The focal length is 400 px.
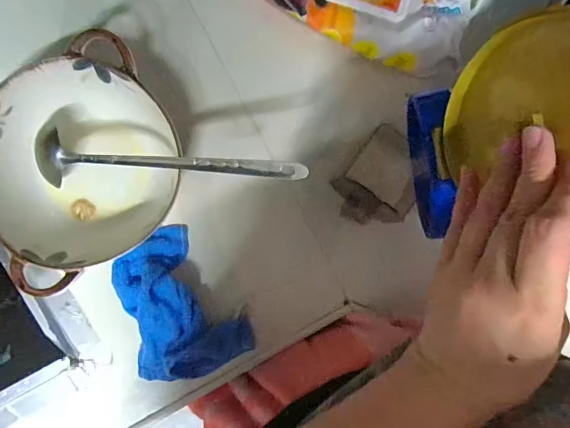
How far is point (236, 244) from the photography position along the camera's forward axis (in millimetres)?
478

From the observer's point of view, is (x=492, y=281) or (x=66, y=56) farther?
(x=66, y=56)

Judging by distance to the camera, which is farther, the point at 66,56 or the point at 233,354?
the point at 233,354

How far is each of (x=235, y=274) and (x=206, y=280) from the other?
0.03m

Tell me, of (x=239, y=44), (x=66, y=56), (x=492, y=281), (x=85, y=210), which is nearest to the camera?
(x=492, y=281)

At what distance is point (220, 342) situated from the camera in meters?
0.45

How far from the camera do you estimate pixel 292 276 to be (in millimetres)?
495

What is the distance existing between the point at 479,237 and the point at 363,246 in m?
0.26

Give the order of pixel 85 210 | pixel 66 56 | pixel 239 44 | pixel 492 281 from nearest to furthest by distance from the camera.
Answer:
1. pixel 492 281
2. pixel 66 56
3. pixel 85 210
4. pixel 239 44

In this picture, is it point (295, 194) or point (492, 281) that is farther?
point (295, 194)

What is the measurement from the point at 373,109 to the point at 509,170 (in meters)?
0.25

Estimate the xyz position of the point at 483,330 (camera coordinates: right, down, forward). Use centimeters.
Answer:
(10.5, 6.2, 22.6)

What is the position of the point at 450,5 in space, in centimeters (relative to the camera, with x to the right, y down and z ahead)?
(17.9, -22.7, 45.9)

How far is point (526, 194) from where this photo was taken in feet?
0.77

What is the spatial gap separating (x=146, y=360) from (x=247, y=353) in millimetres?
114

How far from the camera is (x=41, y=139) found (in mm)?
383

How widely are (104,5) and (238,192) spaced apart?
0.849 feet

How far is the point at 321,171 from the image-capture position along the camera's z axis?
0.49 m

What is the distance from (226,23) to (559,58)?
349mm

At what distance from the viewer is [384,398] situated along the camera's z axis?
0.28 m

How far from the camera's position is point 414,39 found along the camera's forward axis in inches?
17.73

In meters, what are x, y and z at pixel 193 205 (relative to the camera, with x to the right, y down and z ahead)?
(-0.108, -0.010, 0.463)

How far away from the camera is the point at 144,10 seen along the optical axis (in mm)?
452
